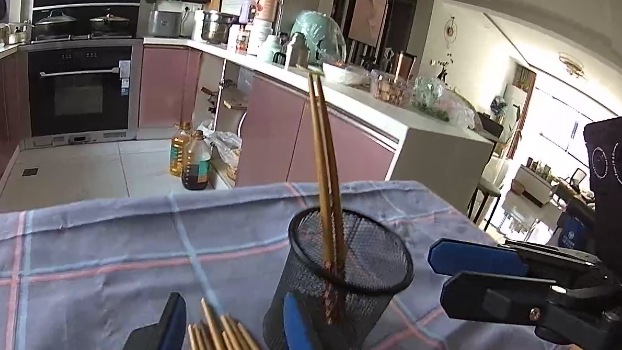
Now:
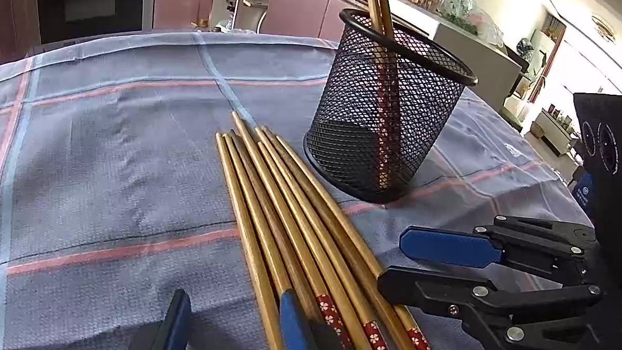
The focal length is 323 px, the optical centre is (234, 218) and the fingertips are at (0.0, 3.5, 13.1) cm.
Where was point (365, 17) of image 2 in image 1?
[316, 211]
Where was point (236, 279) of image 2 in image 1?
out of view
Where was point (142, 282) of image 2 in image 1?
out of view
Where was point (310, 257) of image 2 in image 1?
out of view
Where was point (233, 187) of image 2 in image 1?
out of view
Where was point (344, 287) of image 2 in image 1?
out of view
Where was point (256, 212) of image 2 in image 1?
out of view
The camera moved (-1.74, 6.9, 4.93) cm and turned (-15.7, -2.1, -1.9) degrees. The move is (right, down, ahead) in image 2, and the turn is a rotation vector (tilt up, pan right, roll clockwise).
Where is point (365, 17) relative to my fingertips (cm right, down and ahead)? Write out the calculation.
Same point in image 1: (316, 211)
Lens distortion: too large to triangulate
Estimated depth ≈ 17.2 cm
Right of the camera ≈ 8.7 cm
Down from the camera ≈ -13.5 cm
From the fingertips = (right, down, depth) - fingertips = (8.7, -13.5, 17.2) - (0.0, 3.5, 13.1) = (8.7, -17.0, 4.1) cm
Between the fingers? no
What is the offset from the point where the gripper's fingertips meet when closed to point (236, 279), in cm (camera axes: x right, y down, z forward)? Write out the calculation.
Same point in image 1: out of view, so can't triangulate
Estimated depth ≈ 14.2 cm
Right of the camera = (x - centre x) * depth / focal length = (236 - 234) * 14.2 / 323 = 0.1 cm
Down from the camera = (y - centre y) * depth / focal length = (279 - 218) * 14.2 / 323 = 2.7 cm
From the fingertips = (right, down, depth) - fingertips = (0.1, 2.7, 14.2) - (0.0, 3.5, 13.1) = (0.1, -0.8, 1.1) cm
Between the fingers? maybe
